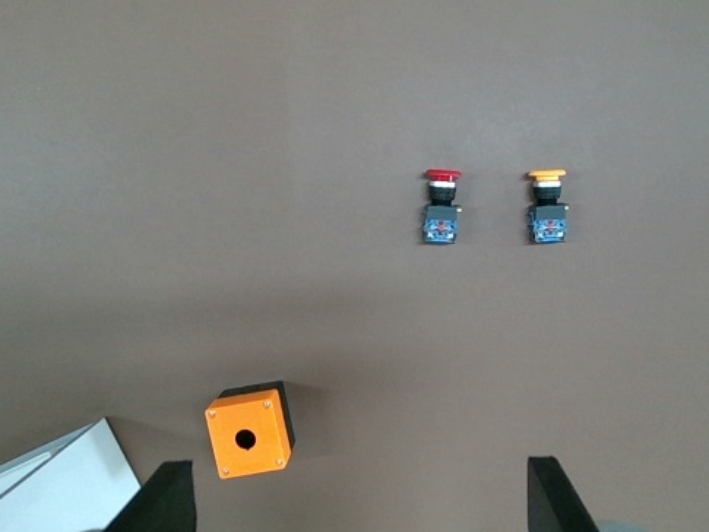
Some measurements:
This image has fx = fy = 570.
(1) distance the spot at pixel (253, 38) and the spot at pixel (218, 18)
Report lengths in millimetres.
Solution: About 43 millimetres.
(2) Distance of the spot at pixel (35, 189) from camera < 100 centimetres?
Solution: Yep.
